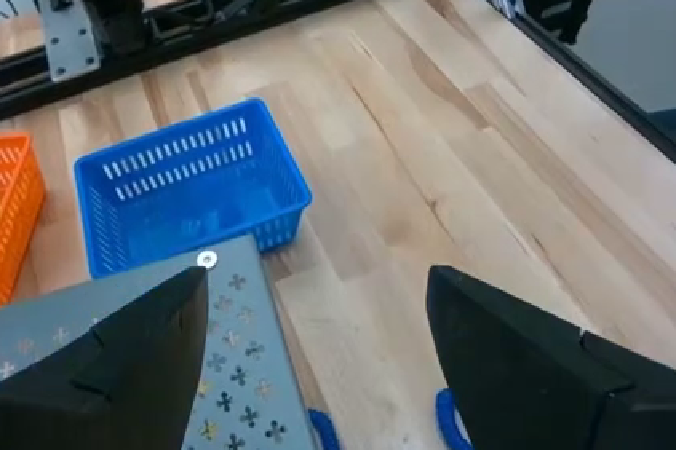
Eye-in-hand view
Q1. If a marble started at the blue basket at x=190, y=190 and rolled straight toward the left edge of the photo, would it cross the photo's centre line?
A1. no

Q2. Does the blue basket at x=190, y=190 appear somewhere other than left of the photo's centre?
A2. no

